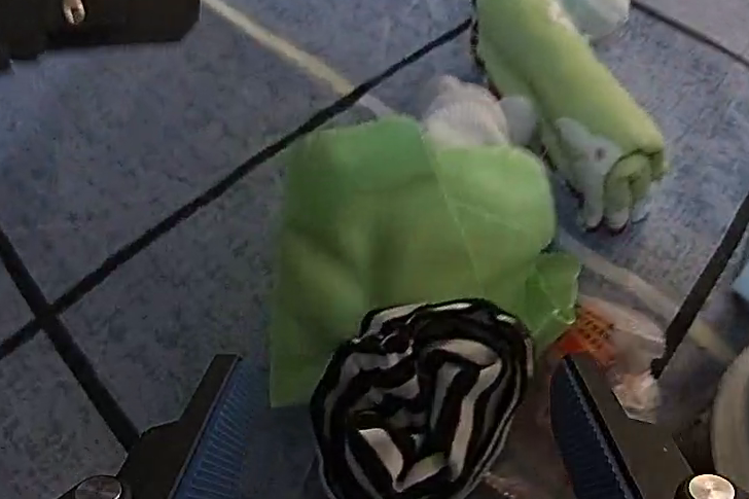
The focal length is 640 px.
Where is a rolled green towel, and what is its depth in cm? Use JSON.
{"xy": [564, 79], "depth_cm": 21.5}
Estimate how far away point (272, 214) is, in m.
0.232
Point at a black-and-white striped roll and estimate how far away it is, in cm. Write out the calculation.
Location: (415, 429)
Opposite edges: (312, 430), (517, 411)
Size in the image = √((517 − 312)² + (430 − 411)²) = 206 px
Physical size ≈ 5.4 cm
Depth = focal length × physical size ÷ size in the image = 640 × 5.4 ÷ 206 = 16.8 cm
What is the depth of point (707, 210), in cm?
23.7
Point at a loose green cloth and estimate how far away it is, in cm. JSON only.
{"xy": [400, 223], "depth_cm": 17.8}
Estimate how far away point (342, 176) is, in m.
0.171
